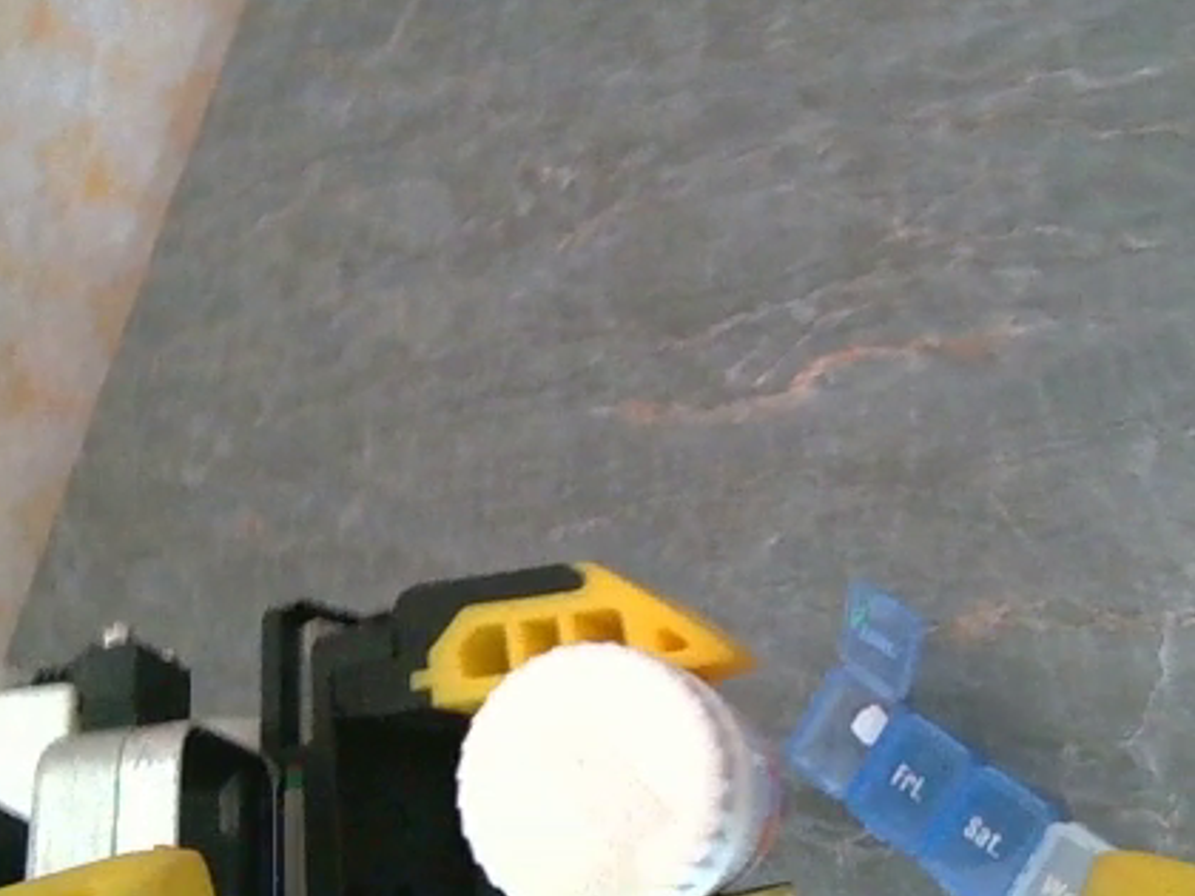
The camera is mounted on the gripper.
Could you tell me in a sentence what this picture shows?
A black and yellow gripper is at a white-capped bottle beside a blue weekly pill organizer on a grey, stone-patterned surface.
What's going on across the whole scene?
A grey surface with pale and rusty veins fills most of the view, with a lighter mottled area along the left side. Near the bottom, black and yellow gripper parts surround a container with a white lid. To its right is a blue pill organizer with one compartment open and something white inside.
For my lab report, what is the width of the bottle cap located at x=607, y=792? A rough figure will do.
Approx. 4 cm
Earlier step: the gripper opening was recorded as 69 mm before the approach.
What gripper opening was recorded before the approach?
69 mm
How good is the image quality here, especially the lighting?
The image is a bit soft and grainy, and the white cap is overexposed.
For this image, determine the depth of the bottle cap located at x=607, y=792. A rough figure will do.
Approx. 16 cm
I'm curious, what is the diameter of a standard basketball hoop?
18 inches, about 46 cm
